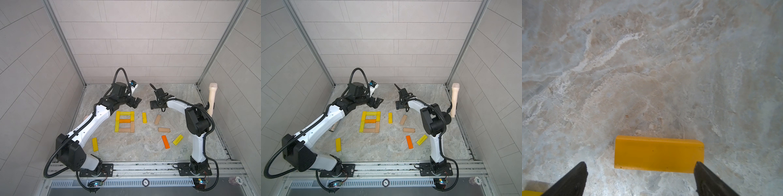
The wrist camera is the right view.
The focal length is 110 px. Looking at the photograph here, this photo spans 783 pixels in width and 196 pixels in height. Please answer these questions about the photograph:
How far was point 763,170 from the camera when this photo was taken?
143mm

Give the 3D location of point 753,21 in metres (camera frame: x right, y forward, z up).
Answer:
(0.124, 0.160, 0.088)

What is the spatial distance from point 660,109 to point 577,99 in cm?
10.2

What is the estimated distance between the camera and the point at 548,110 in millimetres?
120

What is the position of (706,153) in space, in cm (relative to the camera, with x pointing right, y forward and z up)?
(6.4, 13.7, -6.2)

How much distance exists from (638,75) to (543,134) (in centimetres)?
13.4

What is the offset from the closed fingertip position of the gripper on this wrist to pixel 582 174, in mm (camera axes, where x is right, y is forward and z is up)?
(-44, -14, 0)

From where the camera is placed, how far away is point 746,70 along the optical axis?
153 mm

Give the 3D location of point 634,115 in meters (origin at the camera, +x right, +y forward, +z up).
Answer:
(-0.023, 0.131, -0.020)

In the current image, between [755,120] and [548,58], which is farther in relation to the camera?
[755,120]

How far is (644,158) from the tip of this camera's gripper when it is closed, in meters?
0.018

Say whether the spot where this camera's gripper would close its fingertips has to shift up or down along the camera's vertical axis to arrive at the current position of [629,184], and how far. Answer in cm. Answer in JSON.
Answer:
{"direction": "down", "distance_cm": 4.0}

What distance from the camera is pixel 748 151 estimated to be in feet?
0.470

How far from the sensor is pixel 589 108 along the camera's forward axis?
12.6cm

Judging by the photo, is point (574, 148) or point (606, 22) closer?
point (574, 148)

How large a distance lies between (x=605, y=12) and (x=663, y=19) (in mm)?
75

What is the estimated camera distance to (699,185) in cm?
8.7

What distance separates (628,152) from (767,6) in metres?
0.237

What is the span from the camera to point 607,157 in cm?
12.3

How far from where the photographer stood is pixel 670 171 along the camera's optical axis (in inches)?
4.41

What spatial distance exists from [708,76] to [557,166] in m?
0.211

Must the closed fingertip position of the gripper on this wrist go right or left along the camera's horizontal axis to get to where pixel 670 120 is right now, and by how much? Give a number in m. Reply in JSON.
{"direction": "right", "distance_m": 0.032}

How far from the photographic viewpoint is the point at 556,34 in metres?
0.130

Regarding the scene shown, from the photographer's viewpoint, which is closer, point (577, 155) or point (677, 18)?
point (577, 155)

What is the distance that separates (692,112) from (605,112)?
0.106 m
